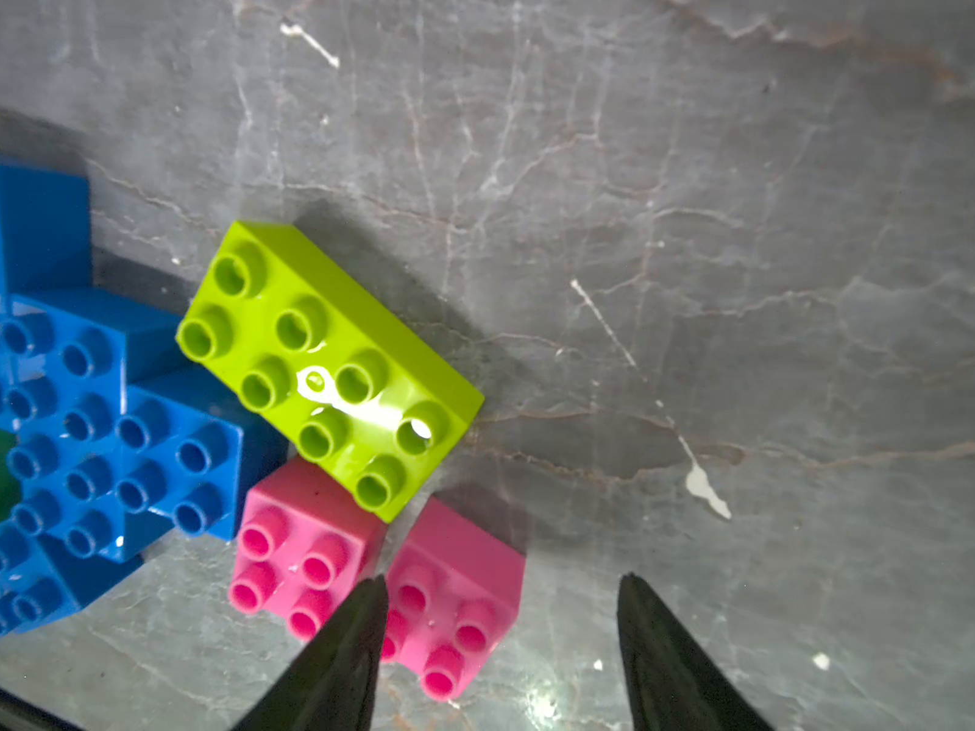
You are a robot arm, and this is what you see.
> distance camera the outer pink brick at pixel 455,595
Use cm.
9.8 cm.
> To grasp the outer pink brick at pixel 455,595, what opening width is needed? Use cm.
3.1 cm.
